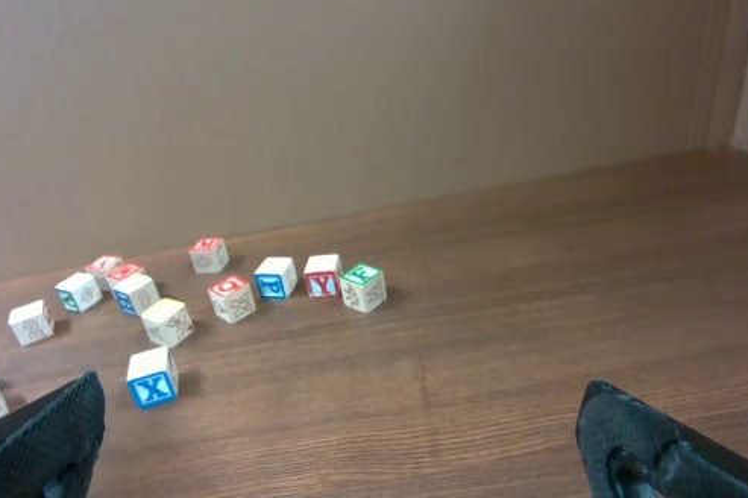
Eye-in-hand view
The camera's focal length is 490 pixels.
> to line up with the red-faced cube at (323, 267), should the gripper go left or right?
left
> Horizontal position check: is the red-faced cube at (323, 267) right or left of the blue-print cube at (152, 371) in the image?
right
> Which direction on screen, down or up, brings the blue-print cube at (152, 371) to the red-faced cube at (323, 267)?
up
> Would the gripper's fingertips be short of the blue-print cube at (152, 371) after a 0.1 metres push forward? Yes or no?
yes
